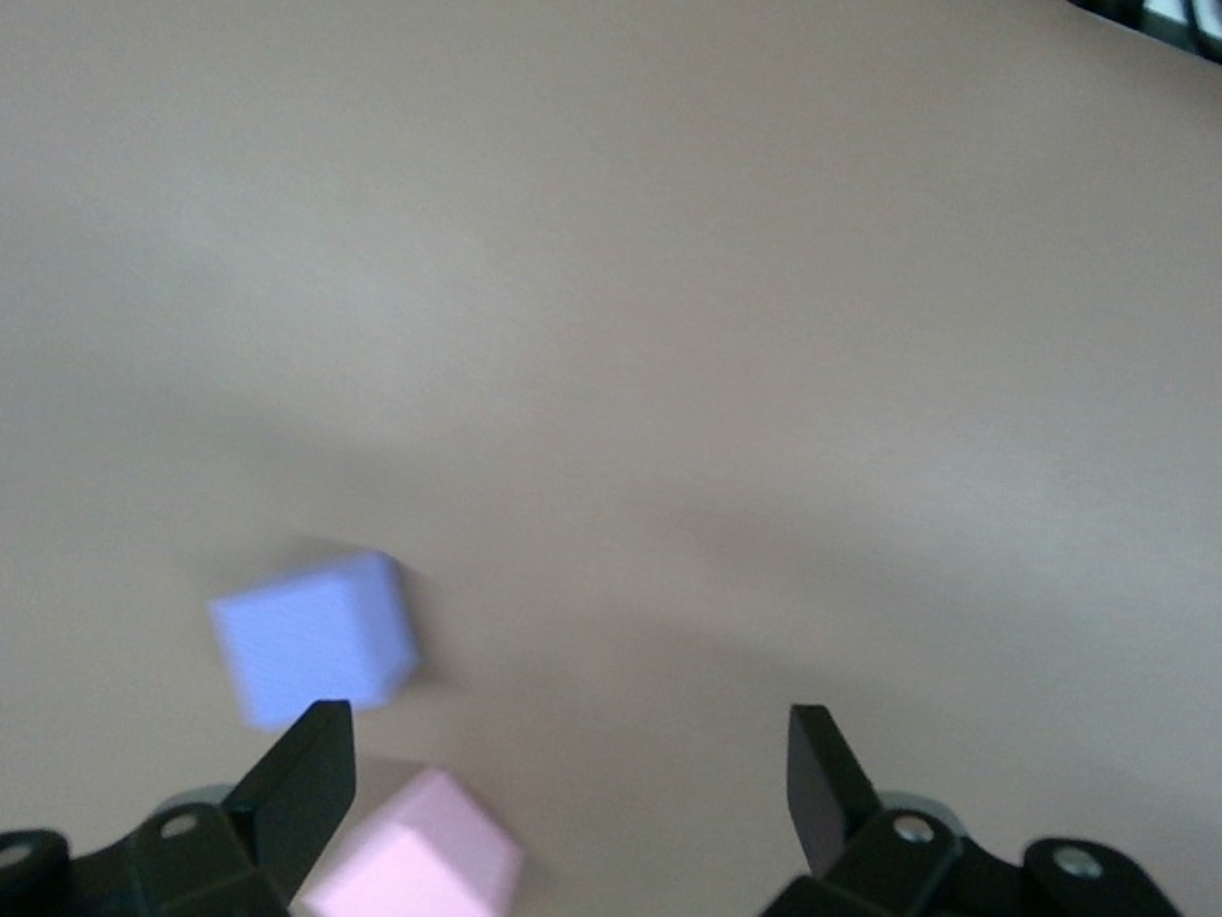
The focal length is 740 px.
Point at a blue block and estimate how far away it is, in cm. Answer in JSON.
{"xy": [312, 635], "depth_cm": 33.3}
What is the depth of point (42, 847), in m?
0.099
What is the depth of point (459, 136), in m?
0.379
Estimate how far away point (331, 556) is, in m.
0.394
